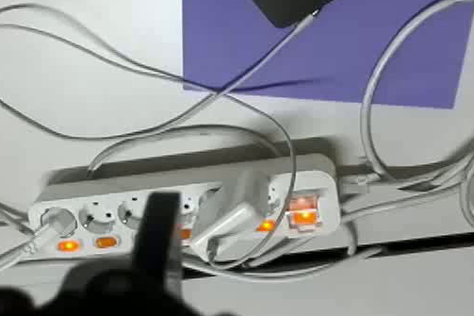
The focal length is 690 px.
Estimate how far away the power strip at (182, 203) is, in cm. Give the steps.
Actual span ≈ 7.0 cm
Edges: (179, 170), (187, 240)
Span in the image = √((187 - 179)² + (240 - 170)²) = 70 px
Depth = focal length × actual span / span in the image = 690 × 7.0 / 70 = 69.0 cm
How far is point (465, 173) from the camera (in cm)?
66.2
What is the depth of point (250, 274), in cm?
76.7
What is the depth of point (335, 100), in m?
0.66
